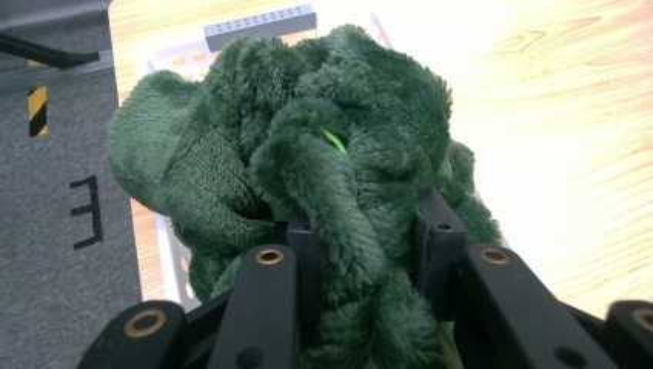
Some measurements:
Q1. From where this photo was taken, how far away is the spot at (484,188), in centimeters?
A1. 26.6 centimeters.

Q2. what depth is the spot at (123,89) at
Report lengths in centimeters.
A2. 29.5 centimeters.

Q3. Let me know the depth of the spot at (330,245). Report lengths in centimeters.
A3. 7.5 centimeters.

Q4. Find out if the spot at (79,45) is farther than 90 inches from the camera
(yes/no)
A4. No.

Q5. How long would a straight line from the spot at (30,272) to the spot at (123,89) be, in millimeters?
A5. 824 millimeters.

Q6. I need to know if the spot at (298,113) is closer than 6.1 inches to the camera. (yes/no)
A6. Yes.

